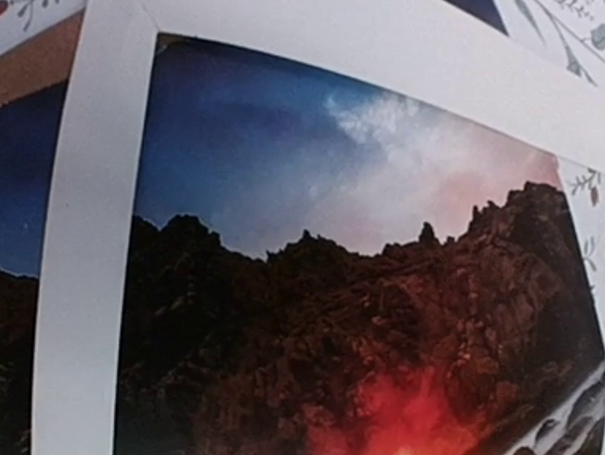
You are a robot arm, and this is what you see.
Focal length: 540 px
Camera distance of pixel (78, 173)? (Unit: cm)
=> I'd say 15.0 cm.
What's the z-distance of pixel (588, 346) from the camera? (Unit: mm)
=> 247 mm.
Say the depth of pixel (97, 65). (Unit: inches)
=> Looks like 6.1 in.
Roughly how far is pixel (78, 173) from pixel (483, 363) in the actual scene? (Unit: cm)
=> They're about 17.2 cm apart.
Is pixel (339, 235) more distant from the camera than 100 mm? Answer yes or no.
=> yes
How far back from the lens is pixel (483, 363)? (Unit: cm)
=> 21.3 cm.
